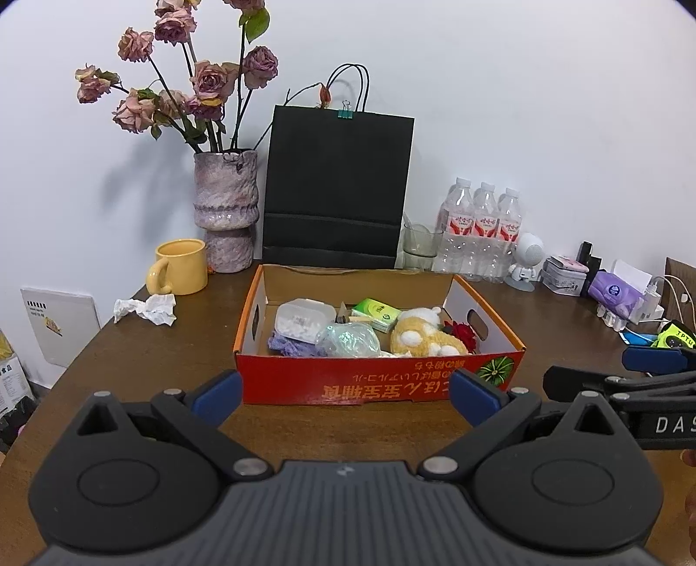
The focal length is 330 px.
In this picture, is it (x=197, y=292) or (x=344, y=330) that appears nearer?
(x=344, y=330)

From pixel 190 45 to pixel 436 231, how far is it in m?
0.627

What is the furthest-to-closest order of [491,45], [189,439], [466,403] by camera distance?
[491,45], [466,403], [189,439]

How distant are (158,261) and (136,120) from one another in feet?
0.775

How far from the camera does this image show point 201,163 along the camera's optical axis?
1.686ft

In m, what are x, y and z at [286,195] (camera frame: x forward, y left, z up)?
(0.556, 0.105, 0.171)

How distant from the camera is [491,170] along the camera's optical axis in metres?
0.644

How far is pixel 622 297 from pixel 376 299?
56.4 cm

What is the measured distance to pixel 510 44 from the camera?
1.641ft

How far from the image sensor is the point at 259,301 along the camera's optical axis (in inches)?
17.05

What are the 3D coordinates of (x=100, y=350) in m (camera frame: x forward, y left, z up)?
(0.357, 0.345, -0.083)

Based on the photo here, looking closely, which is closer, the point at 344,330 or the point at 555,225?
the point at 344,330

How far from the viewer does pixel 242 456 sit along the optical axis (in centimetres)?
6.2

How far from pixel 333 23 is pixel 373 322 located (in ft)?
1.949

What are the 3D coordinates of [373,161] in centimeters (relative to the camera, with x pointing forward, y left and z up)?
(53.6, -4.8, 22.8)

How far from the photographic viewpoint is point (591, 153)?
1.989 feet

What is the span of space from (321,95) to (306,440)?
1.819 feet

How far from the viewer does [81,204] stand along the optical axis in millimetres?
630

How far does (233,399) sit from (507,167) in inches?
29.15

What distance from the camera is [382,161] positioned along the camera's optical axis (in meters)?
0.534

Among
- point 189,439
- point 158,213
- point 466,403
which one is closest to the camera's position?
point 189,439

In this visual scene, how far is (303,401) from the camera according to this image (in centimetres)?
32.7
